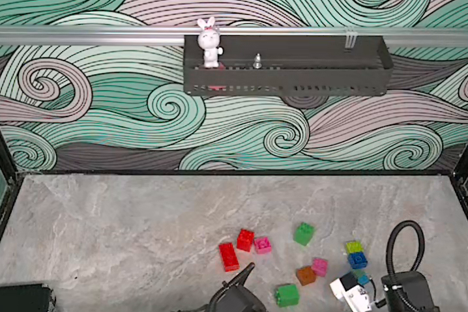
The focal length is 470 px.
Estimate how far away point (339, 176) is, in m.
1.256
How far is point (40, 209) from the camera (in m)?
1.156
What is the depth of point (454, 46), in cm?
101.2
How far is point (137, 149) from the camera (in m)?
1.234
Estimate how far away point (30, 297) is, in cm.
93.7
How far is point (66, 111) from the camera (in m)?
1.124
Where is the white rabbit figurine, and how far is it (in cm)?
(208, 36), 90.6 cm
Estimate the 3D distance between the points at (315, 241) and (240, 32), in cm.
49.1
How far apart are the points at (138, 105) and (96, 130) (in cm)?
14.1
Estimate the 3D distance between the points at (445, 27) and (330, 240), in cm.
50.7
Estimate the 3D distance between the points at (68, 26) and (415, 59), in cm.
74.0
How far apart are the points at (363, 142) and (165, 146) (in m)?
0.507
